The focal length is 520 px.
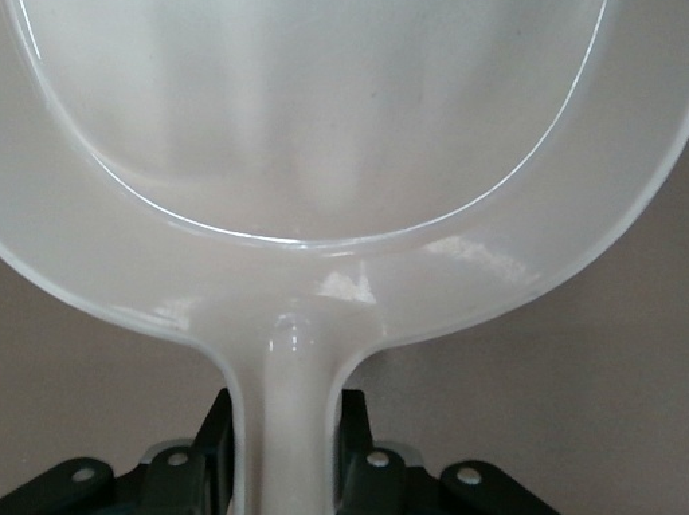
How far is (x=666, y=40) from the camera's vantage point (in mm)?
149

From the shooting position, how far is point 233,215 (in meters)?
0.188

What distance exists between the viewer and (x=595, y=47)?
0.557 feet

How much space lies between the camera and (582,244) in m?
0.146

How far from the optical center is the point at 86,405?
0.254m

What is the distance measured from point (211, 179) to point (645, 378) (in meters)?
0.206

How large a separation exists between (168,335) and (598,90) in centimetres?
15.2

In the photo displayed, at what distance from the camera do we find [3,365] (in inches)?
9.81

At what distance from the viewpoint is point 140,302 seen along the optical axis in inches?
5.89

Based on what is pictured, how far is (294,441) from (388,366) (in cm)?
10.8

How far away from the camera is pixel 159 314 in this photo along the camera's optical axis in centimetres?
14.9

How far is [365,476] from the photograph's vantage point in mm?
113

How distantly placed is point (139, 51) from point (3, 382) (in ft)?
0.602

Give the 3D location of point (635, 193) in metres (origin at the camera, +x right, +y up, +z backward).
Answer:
(0.078, 0.017, -0.142)

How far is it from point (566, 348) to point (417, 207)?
0.105m

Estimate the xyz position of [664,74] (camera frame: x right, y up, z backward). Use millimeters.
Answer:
(90, 52, -148)

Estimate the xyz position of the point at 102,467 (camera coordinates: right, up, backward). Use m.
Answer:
(-0.053, -0.046, -0.113)

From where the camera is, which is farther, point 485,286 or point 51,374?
point 51,374

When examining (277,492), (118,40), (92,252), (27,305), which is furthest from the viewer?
(27,305)

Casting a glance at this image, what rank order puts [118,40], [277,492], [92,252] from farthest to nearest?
[118,40], [92,252], [277,492]

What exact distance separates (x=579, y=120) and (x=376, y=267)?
0.081 m

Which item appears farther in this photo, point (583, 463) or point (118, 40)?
point (583, 463)

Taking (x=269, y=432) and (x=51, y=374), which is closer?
(x=269, y=432)
